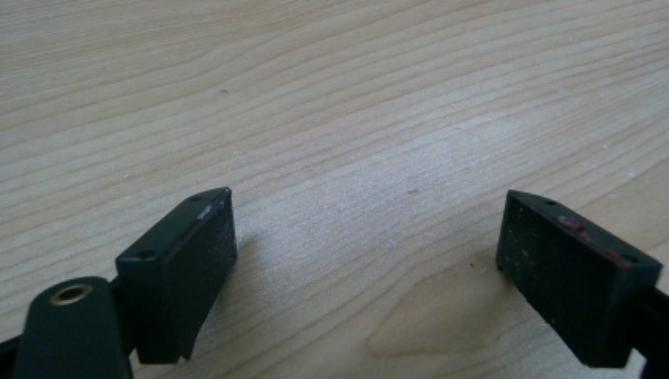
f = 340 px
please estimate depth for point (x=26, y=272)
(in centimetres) approx. 10.5 cm
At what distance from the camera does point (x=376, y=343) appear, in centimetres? approx. 9.8 cm
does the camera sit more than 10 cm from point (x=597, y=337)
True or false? false
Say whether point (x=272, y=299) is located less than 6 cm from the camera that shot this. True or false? false
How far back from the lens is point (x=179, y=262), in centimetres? approx. 6.5 cm
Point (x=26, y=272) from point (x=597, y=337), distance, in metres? approx. 0.151 m
